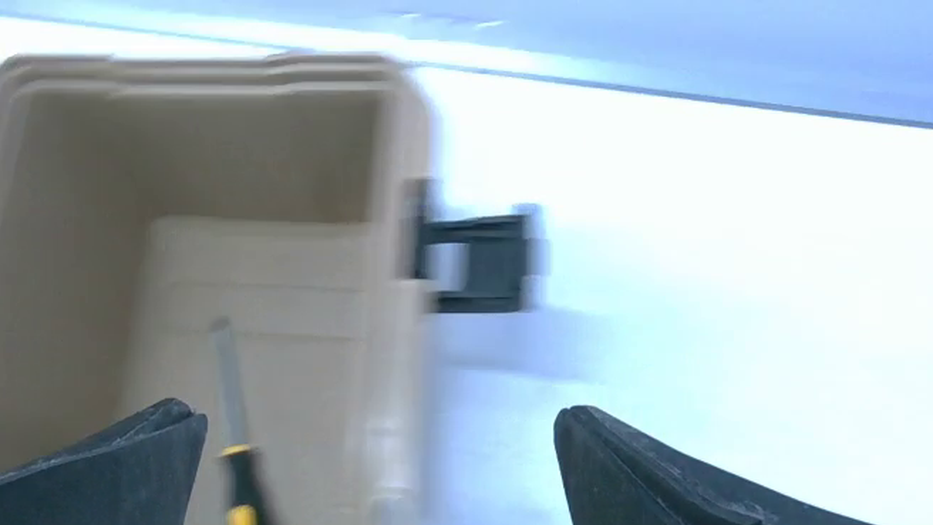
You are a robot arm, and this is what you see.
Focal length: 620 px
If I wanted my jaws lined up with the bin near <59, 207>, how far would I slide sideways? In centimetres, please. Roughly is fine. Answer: left 19 cm
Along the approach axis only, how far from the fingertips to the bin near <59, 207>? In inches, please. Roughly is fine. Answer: 8 in
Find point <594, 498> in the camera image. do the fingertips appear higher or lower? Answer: higher
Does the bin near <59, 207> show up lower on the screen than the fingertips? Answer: no
